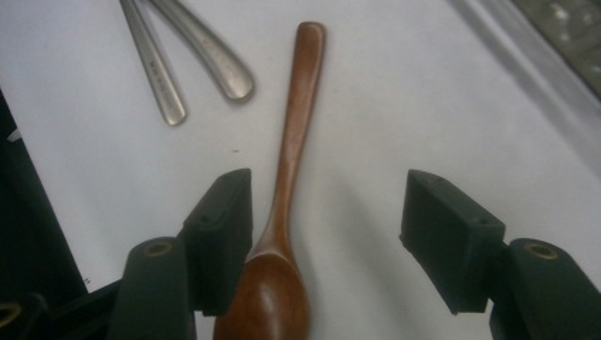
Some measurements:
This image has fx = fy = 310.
I'd like the distance from the camera to the wooden spoon near (x=284, y=213). Report lengths in centimetres.
Answer:
14.2 centimetres.
How far into the scene is the spot at (x=153, y=155), counting from the camera in centimetres?
Answer:
16.4 centimetres.
checking depth order, the spot at (x=265, y=303) or the spot at (x=108, y=223) nearer the camera?
Answer:
The spot at (x=265, y=303).
How far off is the spot at (x=236, y=82) from whoever took this picture in centimetres?
Answer:
16.3 centimetres.
Distance of the spot at (x=265, y=303) relative to the wooden spoon near (x=284, y=213) in centimetres?
Answer:
3.9 centimetres.
For the log: distance between the spot at (x=349, y=254) and the spot at (x=569, y=106) in centimetres?
Answer:
12.7 centimetres.
Compute the depth of the spot at (x=95, y=200) in camera coordinates. Report lengths in centimetres.
Answer:
16.4 centimetres.
In this photo, does the spot at (x=349, y=254) lie less than 7.8 centimetres from the point the shot was taken from? Reply YES or NO.
Answer:
NO.
